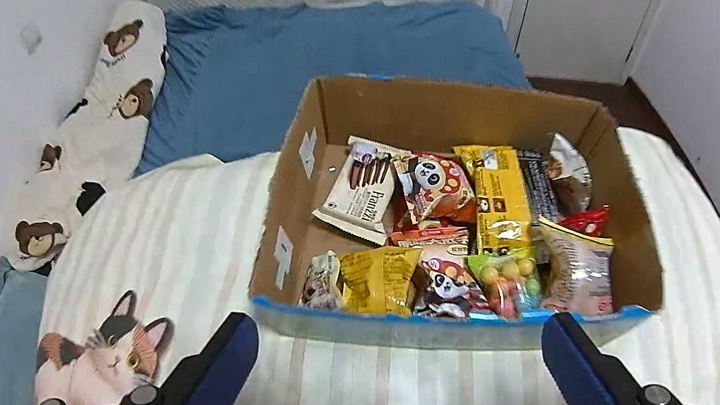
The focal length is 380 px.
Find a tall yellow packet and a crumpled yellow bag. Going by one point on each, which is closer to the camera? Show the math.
Tall yellow packet: at (498, 200), depth ≈ 37.7 cm
Crumpled yellow bag: at (378, 283), depth ≈ 31.7 cm
Depths: 31.7 < 37.7
Closer to the camera: crumpled yellow bag
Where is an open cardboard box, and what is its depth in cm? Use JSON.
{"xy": [302, 214], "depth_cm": 37.3}
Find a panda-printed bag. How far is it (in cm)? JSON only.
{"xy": [435, 183], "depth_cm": 36.6}
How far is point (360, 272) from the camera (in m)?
0.328
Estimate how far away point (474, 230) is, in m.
0.388
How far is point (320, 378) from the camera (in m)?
0.312
